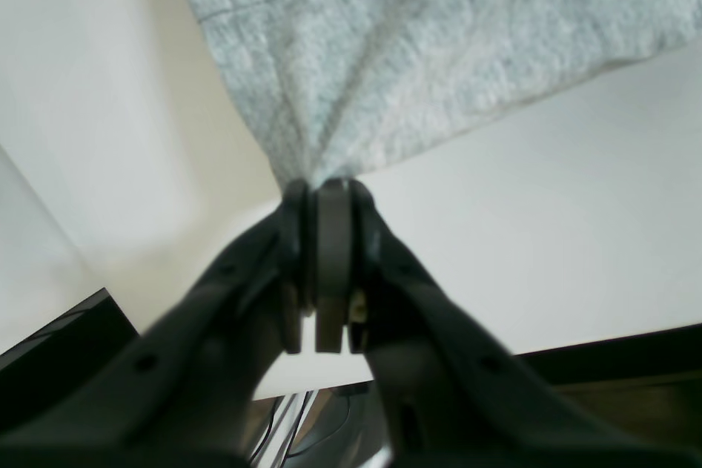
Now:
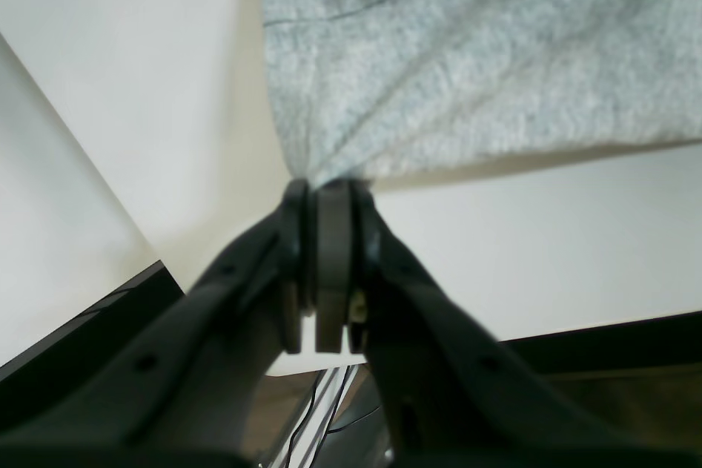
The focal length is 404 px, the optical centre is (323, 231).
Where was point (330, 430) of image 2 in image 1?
[290, 454]
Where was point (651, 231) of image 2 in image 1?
[576, 266]
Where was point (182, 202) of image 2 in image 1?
[127, 229]
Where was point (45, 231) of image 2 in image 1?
out of view
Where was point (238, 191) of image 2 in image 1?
[184, 219]
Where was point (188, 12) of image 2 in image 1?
[130, 41]
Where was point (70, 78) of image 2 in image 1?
[8, 101]
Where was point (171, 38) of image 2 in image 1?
[114, 65]
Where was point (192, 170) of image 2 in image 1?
[137, 197]
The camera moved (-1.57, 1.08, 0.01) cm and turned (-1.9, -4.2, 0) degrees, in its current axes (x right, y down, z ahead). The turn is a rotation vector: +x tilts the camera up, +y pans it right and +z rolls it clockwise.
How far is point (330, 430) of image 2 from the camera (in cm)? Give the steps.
In image 1: (290, 454)
Lens distortion: small
With the camera's turn undone = (290, 454) rotated by (1.9, 4.2, 0) degrees = (320, 436)
Parallax in x = 320 - 330 = -10 px
Pixels from centre = 320 - 323 = -3 px
Depth = (focal length * move right - pixels from centre * move ahead) / parallax = (404 * (-1.57) - (-3) * 0.01) / (-10) = (-634.28 - (-0.03)) / (-10) = -634.25 / (-10) = 63.4 cm
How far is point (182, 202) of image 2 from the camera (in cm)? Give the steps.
In image 1: (127, 229)
Lens distortion: small
With the camera's turn undone = (127, 229) rotated by (1.9, 4.2, 0) degrees = (162, 216)
Parallax in x = 162 - 182 = -20 px
Pixels from centre = 162 - 323 = -161 px
Depth = (focal length * move right - pixels from centre * move ahead) / parallax = (404 * (-1.57) - (-161) * 0.01) / (-20) = (-634.28 - (-1.61)) / (-20) = -632.67 / (-20) = 31.6 cm
